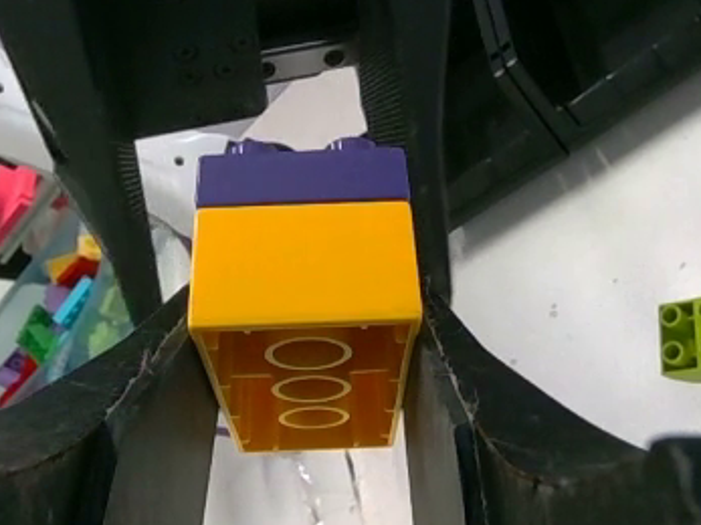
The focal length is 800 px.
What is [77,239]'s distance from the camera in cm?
108.5

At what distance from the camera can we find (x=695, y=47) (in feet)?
1.43

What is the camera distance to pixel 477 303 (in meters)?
0.54

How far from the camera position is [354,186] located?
0.382 feet

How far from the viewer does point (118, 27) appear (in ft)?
0.62

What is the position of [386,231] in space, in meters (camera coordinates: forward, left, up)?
(0.114, -0.005, 0.005)

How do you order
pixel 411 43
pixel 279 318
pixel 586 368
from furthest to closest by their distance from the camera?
pixel 586 368
pixel 411 43
pixel 279 318

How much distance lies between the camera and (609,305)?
0.46 m

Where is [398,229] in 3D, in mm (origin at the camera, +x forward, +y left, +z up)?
(115, -7, 5)

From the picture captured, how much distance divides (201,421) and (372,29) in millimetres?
112

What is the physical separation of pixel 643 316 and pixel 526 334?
80 mm

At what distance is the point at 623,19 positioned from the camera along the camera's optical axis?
53.0 centimetres

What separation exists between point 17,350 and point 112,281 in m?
0.24

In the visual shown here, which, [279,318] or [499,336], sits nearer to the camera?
[279,318]

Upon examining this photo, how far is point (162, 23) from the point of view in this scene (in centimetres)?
19.1

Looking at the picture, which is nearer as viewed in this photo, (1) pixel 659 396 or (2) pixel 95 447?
(2) pixel 95 447

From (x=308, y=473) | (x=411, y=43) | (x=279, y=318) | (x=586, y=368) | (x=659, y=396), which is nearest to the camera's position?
(x=279, y=318)

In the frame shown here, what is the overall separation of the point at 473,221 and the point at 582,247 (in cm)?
10.1

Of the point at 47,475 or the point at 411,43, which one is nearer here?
the point at 47,475

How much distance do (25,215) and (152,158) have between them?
1.03 metres

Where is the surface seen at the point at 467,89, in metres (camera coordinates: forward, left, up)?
(0.626, -0.094, 0.138)

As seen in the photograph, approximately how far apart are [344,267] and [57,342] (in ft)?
3.04

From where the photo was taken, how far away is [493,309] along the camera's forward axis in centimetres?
52.6
